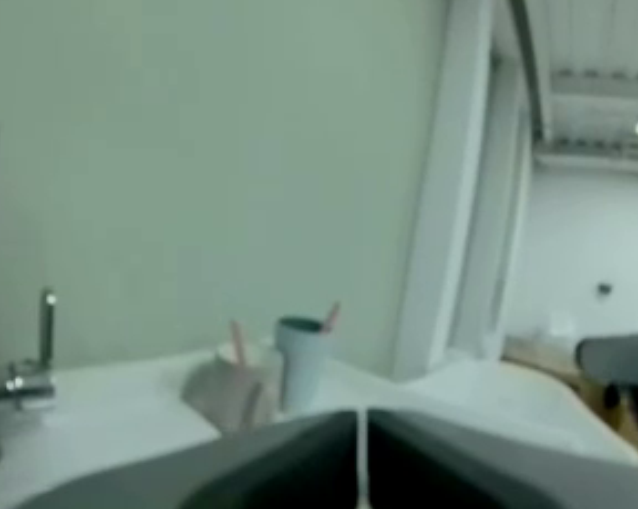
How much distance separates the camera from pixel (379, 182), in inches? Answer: Pixel (379, 182) sits about 40.3 in away.
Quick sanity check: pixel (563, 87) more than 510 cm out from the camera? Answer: No.
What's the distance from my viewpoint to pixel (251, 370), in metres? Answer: Pixel (251, 370) sits about 0.350 m away.
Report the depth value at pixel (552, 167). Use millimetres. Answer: It's about 3540 mm away.
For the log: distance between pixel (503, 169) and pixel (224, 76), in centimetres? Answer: About 209.2 cm.
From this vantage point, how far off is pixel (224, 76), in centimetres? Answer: The depth is 54.0 cm.
